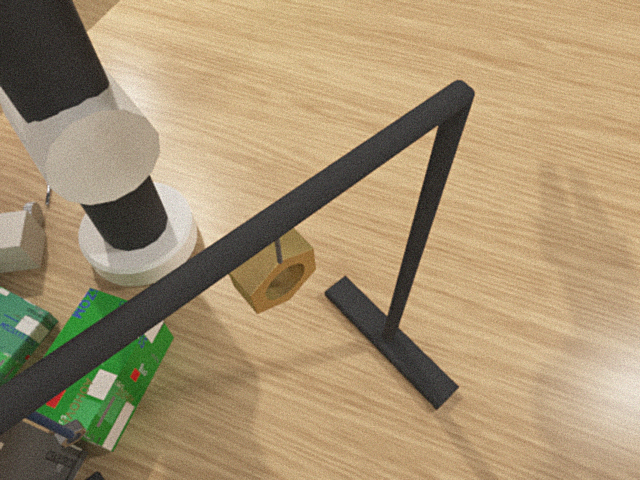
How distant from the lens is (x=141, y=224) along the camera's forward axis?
508 millimetres

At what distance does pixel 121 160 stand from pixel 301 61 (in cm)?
41.2

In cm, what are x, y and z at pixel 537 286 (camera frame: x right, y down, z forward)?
(23.6, 5.0, 55.0)

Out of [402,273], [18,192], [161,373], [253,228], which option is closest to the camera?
[253,228]

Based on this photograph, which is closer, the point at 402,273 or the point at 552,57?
the point at 402,273

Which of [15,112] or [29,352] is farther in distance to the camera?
[29,352]

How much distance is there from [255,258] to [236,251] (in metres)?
0.05

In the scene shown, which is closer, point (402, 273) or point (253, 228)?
point (253, 228)

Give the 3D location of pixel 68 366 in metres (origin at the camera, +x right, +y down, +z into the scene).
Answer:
(-0.083, 0.042, 0.167)

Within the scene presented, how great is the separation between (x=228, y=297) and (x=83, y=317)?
0.14 meters

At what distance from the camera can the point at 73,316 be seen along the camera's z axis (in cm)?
45.8

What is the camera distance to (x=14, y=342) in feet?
1.61

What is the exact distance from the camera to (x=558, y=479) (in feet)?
1.47

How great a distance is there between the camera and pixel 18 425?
355 millimetres

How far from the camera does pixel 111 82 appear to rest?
416mm

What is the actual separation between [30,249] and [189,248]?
168 mm

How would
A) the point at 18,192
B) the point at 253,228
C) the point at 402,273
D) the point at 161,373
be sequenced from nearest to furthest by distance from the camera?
the point at 253,228 → the point at 402,273 → the point at 161,373 → the point at 18,192

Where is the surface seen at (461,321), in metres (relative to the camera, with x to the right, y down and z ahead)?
(0.147, 0.085, 0.528)

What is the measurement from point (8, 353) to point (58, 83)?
0.915ft

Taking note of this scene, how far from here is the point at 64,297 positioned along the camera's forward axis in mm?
544

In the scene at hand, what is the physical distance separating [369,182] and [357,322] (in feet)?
0.63

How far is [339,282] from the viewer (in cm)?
54.0

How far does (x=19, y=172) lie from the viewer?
0.64 m
